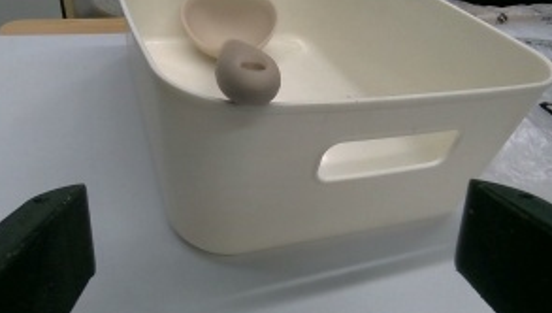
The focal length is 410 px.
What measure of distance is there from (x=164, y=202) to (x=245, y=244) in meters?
0.057

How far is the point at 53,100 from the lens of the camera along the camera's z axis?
284 mm

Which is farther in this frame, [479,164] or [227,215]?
[479,164]

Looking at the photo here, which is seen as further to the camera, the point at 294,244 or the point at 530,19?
the point at 530,19

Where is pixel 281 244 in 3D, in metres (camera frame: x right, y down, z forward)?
(0.002, 0.045, 0.208)

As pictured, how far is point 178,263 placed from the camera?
0.195 metres

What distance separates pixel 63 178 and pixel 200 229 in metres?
0.098

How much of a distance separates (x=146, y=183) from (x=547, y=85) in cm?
20.6

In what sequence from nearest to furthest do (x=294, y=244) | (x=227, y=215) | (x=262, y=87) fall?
(x=262, y=87) → (x=227, y=215) → (x=294, y=244)

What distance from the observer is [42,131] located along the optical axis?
0.840 ft

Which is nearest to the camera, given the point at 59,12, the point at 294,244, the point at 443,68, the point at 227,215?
the point at 227,215

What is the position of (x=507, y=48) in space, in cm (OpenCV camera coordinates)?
(12.5, -5.9, 24.0)

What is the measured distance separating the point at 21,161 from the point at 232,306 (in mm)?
157

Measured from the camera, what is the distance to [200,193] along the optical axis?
0.173 meters

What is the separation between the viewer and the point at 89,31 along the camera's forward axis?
425 mm

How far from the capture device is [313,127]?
15.6 centimetres

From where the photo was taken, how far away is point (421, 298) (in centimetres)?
20.5

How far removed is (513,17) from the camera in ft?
1.810

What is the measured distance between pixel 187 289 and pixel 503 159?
0.831ft

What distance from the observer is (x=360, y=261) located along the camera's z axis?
0.713 feet

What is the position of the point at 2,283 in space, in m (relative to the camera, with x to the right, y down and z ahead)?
(-0.043, 0.020, 0.059)

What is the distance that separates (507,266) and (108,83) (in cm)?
29.9
